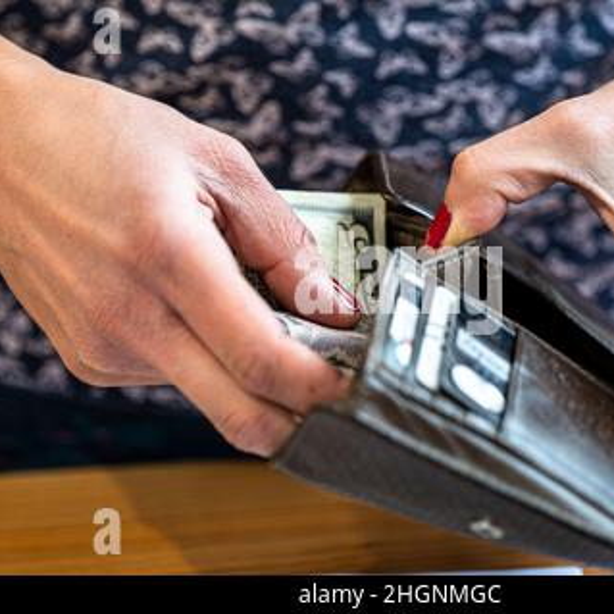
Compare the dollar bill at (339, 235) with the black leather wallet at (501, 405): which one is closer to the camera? black leather wallet
